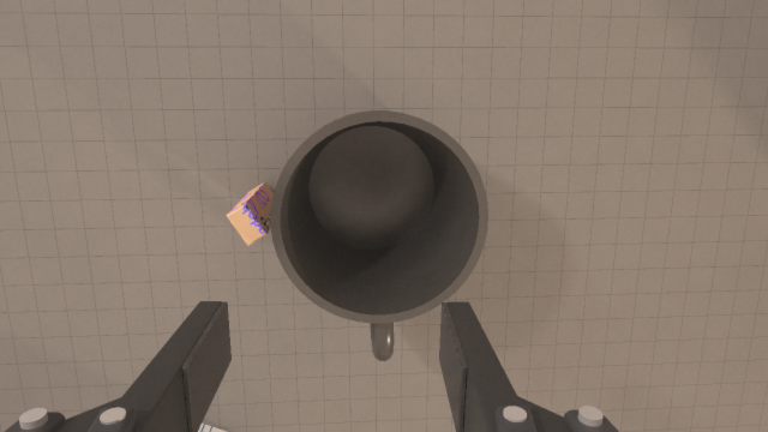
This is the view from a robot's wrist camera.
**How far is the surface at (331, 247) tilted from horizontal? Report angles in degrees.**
81

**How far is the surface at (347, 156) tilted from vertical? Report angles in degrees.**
90

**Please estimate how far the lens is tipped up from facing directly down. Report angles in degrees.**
14

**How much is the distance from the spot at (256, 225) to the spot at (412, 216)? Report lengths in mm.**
93

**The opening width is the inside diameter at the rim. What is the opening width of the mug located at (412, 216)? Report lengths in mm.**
82

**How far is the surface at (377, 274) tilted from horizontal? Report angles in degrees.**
84

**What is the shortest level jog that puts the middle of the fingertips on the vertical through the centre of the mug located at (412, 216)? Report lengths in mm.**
26

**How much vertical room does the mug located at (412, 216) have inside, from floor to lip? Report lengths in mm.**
75

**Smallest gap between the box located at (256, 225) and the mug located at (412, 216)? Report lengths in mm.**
7

